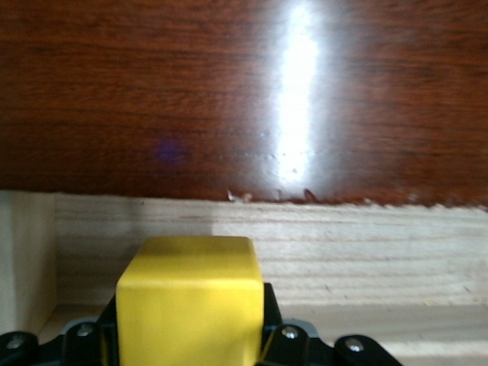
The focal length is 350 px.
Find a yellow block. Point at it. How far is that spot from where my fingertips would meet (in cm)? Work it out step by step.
Where the fingertips would meet: at (199, 301), depth: about 16.4 cm
Yellow block: at (190, 290), depth: about 11.7 cm
Ahead = object depth - fingertip depth = 11.7 - 16.4 = -4.7 cm
Right of the fingertips: about 0.0 cm
Down from the fingertips: about -2.1 cm
Distance = sqrt(ahead^2 + right^2 + down^2) = sqrt((-4.7)^2 + 0.0^2 + (-2.1)^2) = 5.1 cm
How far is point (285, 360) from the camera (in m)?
0.100
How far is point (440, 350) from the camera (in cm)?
19.4
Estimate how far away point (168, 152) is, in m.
0.114
